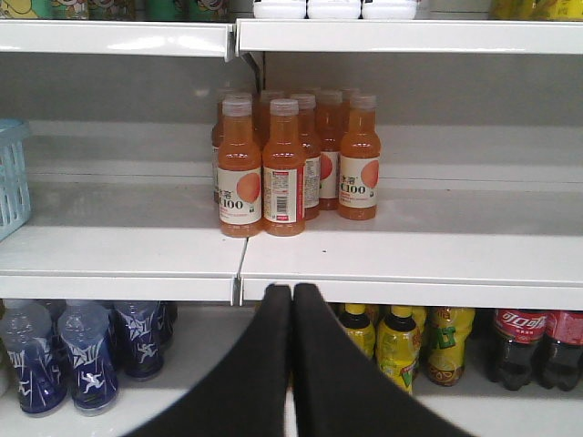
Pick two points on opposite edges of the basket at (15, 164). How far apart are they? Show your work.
Actual size ≈ 16.1 cm
Endpoints: (15, 119), (15, 229)
Size in pixels = 229 - 119 = 110 px
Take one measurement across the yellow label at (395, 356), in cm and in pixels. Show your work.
Actual size ≈ 5.9 cm
Endpoints: (376, 353), (415, 360)
Size in pixels = √((415 - 376)² + (360 - 353)²) = 40 px
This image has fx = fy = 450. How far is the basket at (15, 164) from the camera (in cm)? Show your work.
Distance from the camera = focal length · actual size / size in pixels = 450 · 16.1 / 110 = 65.9 cm
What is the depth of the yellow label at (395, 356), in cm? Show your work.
Distance from the camera = focal length · actual size / size in pixels = 450 · 5.9 / 40 = 66.4 cm
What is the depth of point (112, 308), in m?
0.758
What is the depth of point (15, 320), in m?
0.675
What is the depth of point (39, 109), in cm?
84.4
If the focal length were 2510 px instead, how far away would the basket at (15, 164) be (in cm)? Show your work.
Distance from the camera = focal length · actual size / size in pixels = 2510 · 16.1 / 110 = 367.4 cm
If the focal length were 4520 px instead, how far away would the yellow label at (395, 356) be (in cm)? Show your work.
Distance from the camera = focal length · actual size / size in pixels = 4520 · 5.9 / 40 = 666.7 cm
